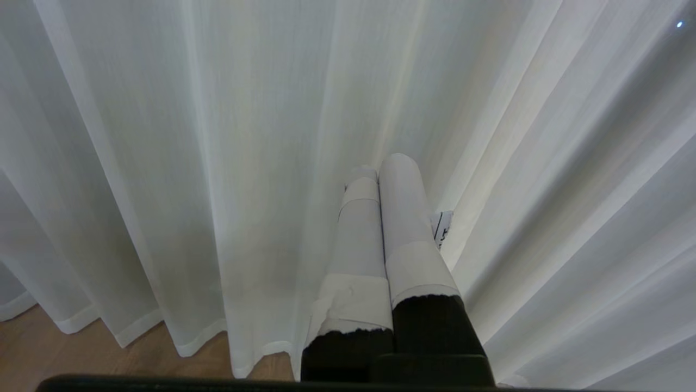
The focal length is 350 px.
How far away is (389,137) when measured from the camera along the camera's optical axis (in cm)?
50.5

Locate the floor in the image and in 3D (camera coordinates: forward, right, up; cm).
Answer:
[82,354], at (95.5, -73.9, -43.2)

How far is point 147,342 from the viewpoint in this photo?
0.989 m

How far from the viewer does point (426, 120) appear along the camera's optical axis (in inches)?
19.05
